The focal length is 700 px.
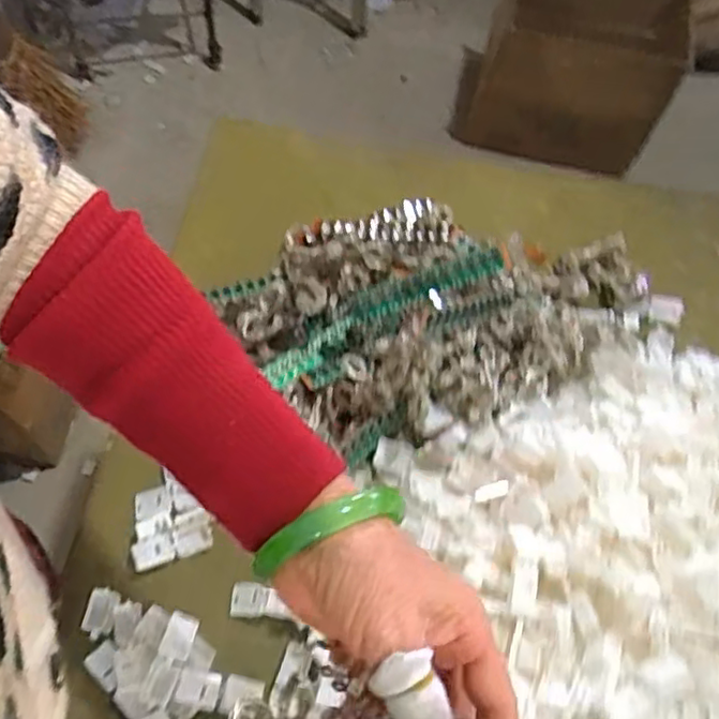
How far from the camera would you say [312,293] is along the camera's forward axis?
54.0 centimetres

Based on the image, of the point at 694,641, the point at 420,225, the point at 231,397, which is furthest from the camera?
the point at 420,225

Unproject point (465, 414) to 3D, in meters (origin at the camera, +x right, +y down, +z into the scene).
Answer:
(0.079, 0.041, 0.524)

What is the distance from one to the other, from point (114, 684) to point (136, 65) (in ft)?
4.879

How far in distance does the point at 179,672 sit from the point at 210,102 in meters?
1.480

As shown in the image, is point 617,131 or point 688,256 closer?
point 688,256

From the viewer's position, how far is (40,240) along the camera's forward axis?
30.2cm

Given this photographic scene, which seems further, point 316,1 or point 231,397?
point 316,1

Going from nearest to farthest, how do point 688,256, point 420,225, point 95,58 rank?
point 420,225
point 688,256
point 95,58

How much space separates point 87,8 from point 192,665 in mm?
1531

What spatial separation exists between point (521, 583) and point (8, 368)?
863mm

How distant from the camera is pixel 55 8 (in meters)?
1.515

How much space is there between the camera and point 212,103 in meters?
1.657

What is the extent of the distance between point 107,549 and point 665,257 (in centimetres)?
54.9

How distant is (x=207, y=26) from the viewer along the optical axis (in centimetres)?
160.3

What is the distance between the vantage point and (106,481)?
20.57 inches

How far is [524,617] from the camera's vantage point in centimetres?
43.4

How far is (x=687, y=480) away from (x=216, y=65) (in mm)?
1525

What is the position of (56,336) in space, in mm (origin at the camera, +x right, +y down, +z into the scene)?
(-140, -10, 315)

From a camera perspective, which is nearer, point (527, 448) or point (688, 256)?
point (527, 448)

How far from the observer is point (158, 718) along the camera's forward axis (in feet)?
1.431

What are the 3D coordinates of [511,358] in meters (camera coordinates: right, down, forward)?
(0.124, -0.001, 0.576)

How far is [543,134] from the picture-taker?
1.641 meters
